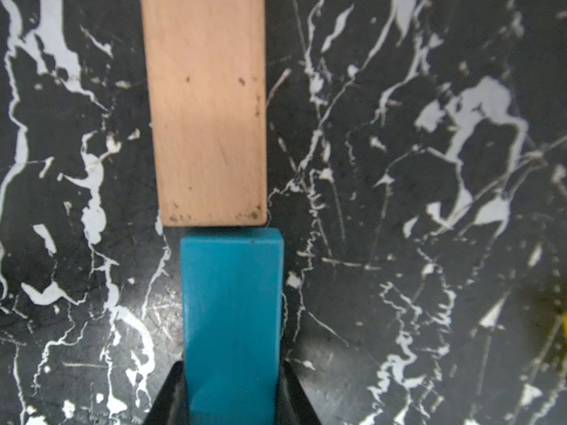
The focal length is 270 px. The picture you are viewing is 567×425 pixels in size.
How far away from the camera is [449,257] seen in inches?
3.80

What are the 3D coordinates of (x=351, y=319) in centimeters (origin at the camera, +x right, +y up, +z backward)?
(2.2, -3.4, -9.7)

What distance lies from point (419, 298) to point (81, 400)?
0.428 feet

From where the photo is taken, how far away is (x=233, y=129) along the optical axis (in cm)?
6.8

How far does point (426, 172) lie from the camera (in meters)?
0.091

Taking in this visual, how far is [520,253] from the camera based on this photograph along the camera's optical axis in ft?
0.324

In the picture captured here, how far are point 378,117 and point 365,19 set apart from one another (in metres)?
0.025

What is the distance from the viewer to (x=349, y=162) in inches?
3.45

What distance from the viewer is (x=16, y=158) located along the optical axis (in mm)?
74

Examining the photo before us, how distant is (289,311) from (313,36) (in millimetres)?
80

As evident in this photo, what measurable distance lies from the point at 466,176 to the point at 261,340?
3.00 inches

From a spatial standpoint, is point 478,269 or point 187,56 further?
point 478,269

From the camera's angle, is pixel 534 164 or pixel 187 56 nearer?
pixel 187 56

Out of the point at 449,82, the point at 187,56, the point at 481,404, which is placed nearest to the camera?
the point at 187,56

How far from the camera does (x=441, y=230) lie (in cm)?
9.5

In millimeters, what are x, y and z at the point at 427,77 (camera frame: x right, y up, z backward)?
(39, 36, -86)

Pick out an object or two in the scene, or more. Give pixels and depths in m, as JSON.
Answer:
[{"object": "tan block", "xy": [207, 103], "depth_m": 0.066}, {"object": "black marble table", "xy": [444, 269], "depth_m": 0.097}]

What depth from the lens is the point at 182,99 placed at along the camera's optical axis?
2.56 inches
